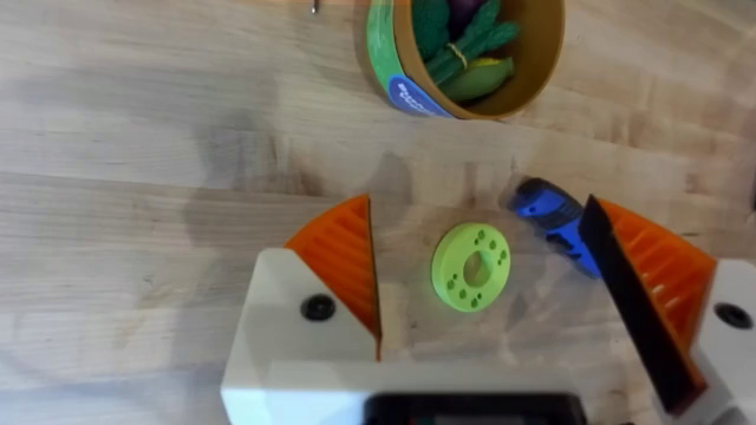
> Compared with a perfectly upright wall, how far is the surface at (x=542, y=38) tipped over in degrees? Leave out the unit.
14
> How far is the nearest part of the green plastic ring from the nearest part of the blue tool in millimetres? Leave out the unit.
37
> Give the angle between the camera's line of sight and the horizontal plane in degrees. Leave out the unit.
63
